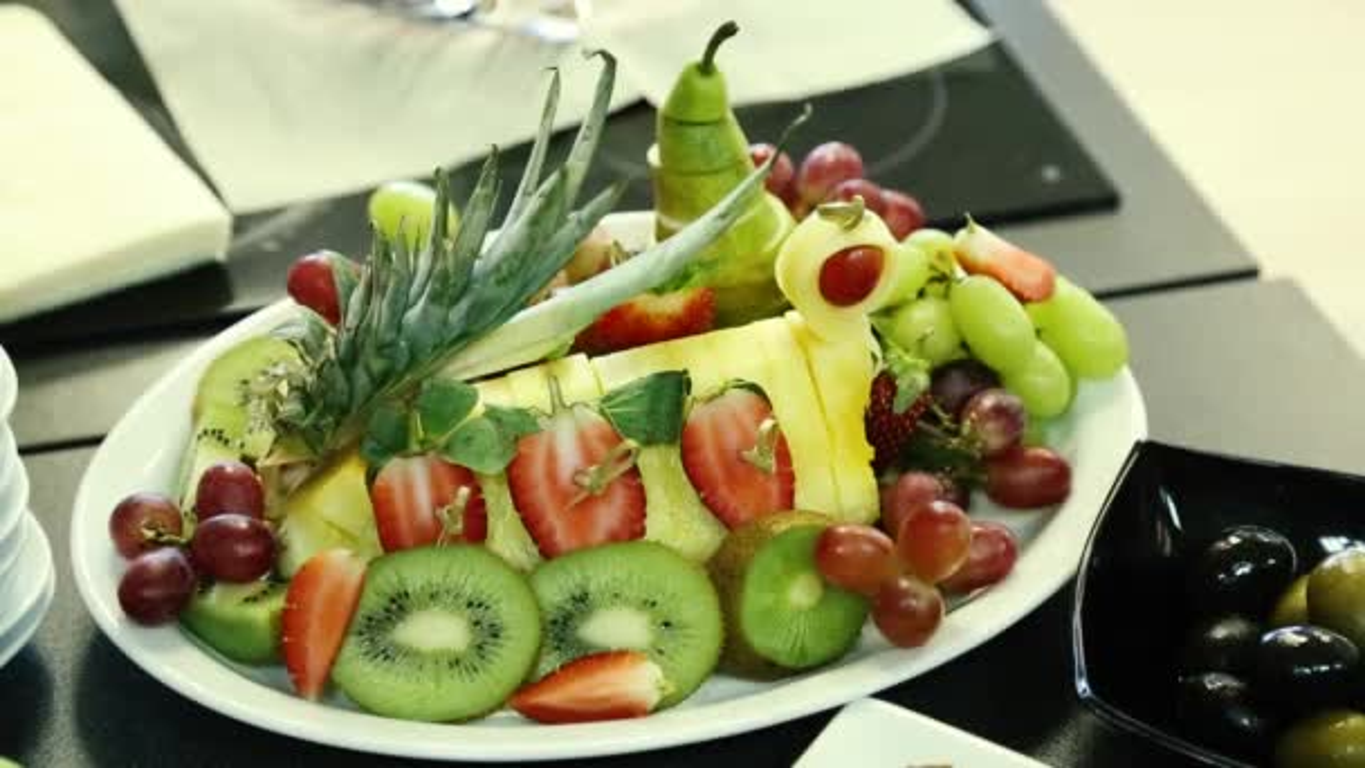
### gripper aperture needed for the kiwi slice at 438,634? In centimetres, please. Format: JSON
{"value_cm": 4.9}

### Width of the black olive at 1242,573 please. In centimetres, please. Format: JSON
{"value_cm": 2.0}

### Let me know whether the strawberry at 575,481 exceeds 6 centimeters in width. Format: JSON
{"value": false}

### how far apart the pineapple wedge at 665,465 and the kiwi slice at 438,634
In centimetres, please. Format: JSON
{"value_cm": 7.1}

